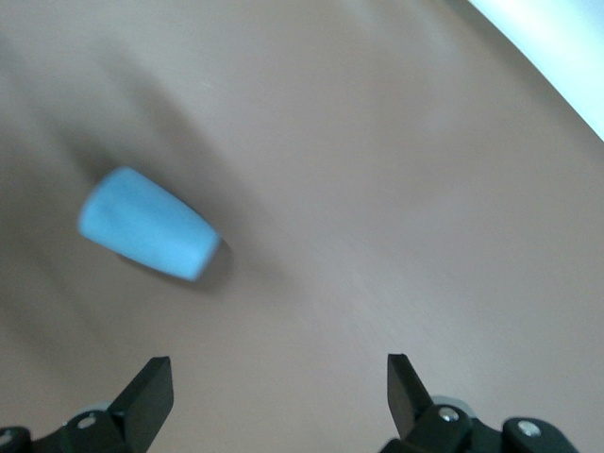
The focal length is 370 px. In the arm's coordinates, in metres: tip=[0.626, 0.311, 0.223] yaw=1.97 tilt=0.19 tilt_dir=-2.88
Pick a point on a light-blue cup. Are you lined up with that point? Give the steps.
Light-blue cup: pixel (128, 216)
Going straight down, the gripper lands at: (287, 299)
Offset right in the picture ≈ -0.138 m
Offset up in the picture ≈ 0.083 m
Picture right, in the arm's axes = (cos(yaw), sin(yaw)) = (cos(1.97), sin(1.97)) = (-0.389, 0.921)
Picture up, in the arm's axes = (-sin(yaw), cos(yaw)) = (-0.921, -0.389)
Move = offset right · picture right + offset up · picture up = -0.138 · (-0.389, 0.921) + 0.083 · (-0.921, -0.389) = (-0.023, -0.159) m
Target = tip + move = (0.626, 0.311) + (-0.023, -0.159) = (0.603, 0.152) m
Distance to move = √((-0.023)² + (-0.159)²) = 0.161 m
Lined up (within 0.02 m)? 0.161 ≥ 0.02, so no
